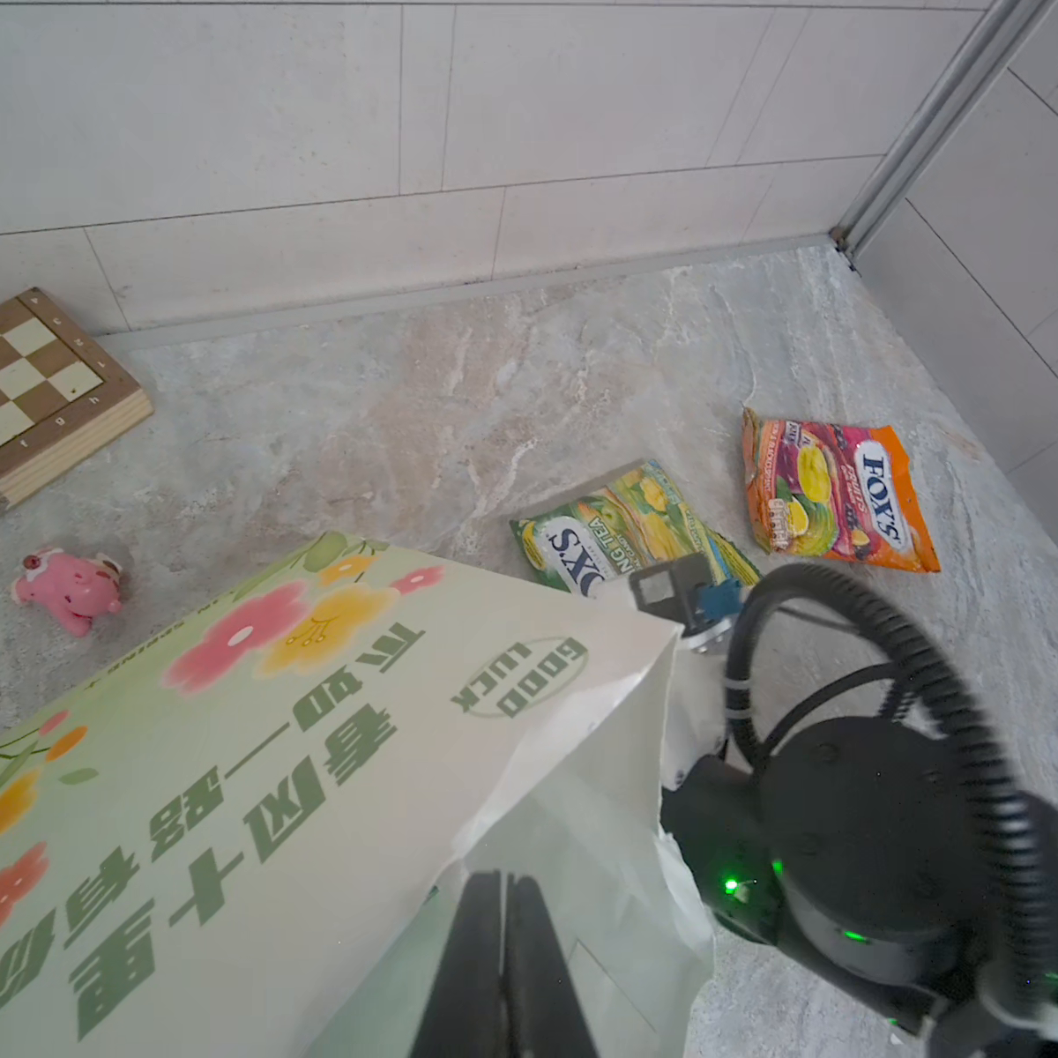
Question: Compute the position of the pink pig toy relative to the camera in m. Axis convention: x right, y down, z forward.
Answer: (-0.255, 0.012, 0.357)

